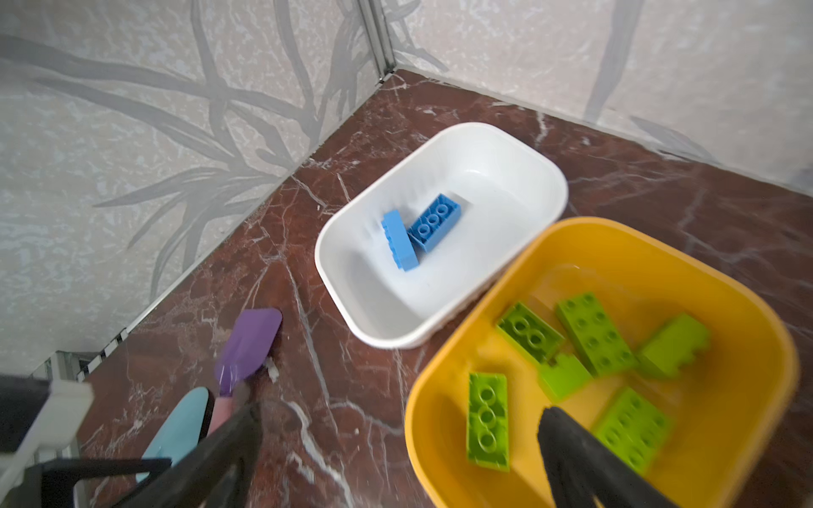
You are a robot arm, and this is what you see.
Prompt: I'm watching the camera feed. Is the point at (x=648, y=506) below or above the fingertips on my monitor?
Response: below

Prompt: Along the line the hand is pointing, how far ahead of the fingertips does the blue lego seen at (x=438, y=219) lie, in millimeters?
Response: 260 mm

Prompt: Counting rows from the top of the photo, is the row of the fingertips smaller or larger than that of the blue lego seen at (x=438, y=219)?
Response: larger

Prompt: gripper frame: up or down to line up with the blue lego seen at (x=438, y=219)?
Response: down

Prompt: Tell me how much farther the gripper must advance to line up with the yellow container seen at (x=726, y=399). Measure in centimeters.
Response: 6.9 cm

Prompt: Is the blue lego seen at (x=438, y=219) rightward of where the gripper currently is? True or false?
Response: true

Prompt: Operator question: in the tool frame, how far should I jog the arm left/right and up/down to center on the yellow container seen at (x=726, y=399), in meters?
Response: 0.227 m to the right, 0.081 m down

